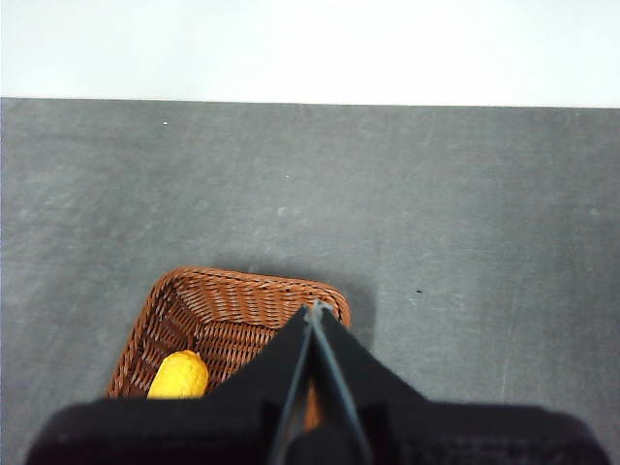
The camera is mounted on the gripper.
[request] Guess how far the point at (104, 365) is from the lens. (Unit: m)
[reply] 0.448 m
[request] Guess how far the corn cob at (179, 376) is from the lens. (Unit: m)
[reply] 0.377 m
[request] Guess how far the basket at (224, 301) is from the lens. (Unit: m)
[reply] 0.434 m
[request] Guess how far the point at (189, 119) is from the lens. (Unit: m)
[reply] 0.642 m
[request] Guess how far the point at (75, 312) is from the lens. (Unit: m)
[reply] 0.486 m
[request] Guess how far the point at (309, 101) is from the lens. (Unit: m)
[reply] 0.631 m
